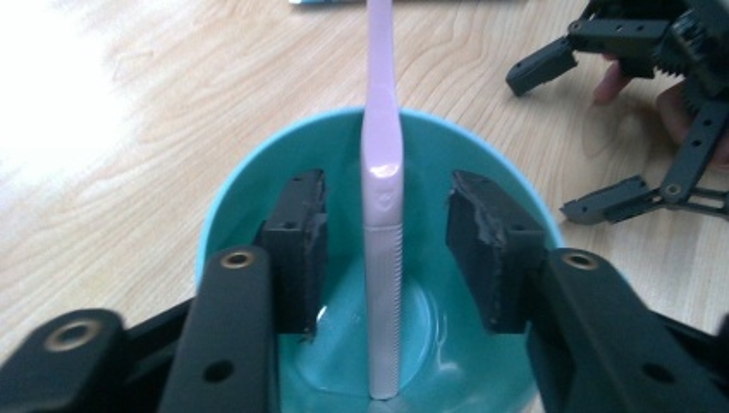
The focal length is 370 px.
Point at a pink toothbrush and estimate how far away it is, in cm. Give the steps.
Position in the image: (384, 172)
Edge pixels: (363, 199), (403, 199)
Size in pixels = 403 - 363 = 40 px
Real size: about 1.1 cm
Distance from the camera = focal length * real size / size in pixels = 370 * 1.1 / 40 = 10.2 cm
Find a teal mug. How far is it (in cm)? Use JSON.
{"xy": [449, 357], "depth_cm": 15.2}
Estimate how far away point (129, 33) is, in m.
0.250
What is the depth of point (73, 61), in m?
0.234
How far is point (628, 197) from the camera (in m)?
0.180
